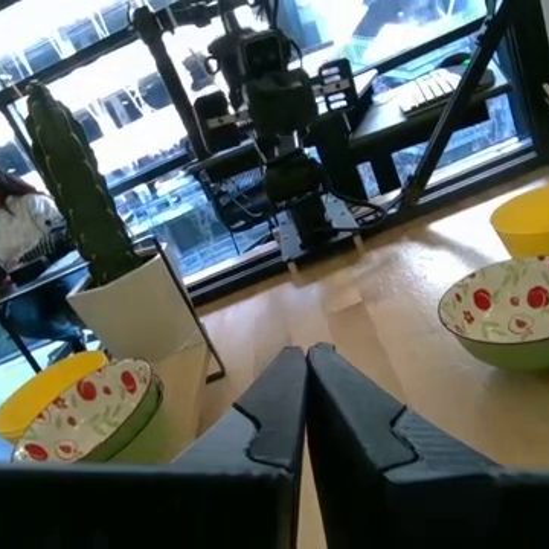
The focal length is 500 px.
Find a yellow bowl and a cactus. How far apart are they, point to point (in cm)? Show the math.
Yellow bowl: pixel (531, 215), depth ≈ 54.7 cm
Cactus: pixel (66, 160), depth ≈ 57.5 cm
Offset in the image plane ≈ 53.3 cm
Depth offset = 57.5 - 54.7 = 2.8 cm
Total distance = sqrt(offset in the image plane^2 + depth offset^2) = sqrt(53.3^2 + 2.8^2) = 53.4 cm
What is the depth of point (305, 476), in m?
0.37
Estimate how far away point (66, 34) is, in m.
3.04
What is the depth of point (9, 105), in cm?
312.2
